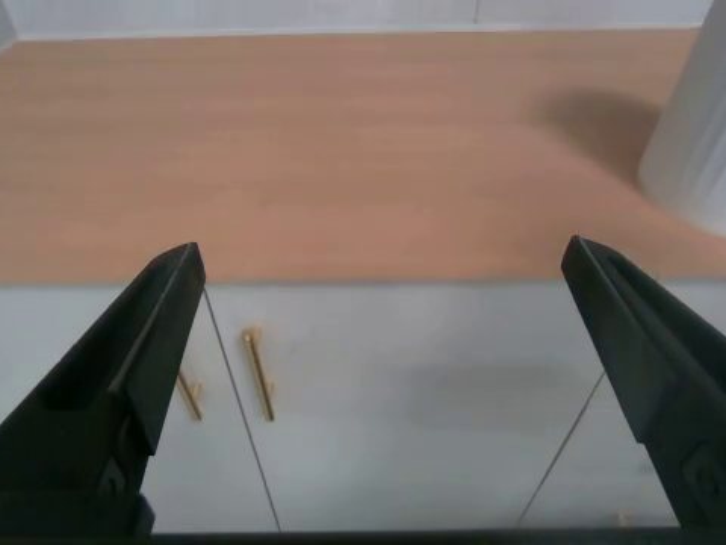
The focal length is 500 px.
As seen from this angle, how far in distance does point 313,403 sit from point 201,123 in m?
0.365

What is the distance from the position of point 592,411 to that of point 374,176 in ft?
1.292

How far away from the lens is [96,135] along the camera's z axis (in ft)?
1.869

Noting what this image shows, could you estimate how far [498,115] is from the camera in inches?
24.05

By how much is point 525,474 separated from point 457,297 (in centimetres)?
45.5

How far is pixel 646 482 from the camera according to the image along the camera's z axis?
0.782 metres

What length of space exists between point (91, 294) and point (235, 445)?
0.332 metres

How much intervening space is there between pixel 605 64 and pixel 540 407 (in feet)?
1.730

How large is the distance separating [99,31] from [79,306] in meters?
0.649

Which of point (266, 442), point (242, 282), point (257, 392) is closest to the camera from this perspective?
point (242, 282)

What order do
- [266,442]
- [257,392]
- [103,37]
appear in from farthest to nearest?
1. [103,37]
2. [266,442]
3. [257,392]

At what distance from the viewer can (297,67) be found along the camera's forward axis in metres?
0.735

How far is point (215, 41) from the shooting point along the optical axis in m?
0.834

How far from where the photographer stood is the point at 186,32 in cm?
85.4

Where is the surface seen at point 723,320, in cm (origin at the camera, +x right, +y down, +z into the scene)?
(35.3, 4.7, 48.2)

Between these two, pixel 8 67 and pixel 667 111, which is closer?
pixel 667 111

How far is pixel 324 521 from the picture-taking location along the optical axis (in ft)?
3.050

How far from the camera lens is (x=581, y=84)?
690mm

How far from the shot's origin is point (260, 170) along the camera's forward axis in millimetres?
509

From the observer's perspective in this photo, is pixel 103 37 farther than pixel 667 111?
Yes

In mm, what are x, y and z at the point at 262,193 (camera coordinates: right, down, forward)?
(-99, -78, 478)

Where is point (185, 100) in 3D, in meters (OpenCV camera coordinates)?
(-0.237, -0.229, 0.643)

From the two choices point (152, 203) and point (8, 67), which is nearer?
point (152, 203)
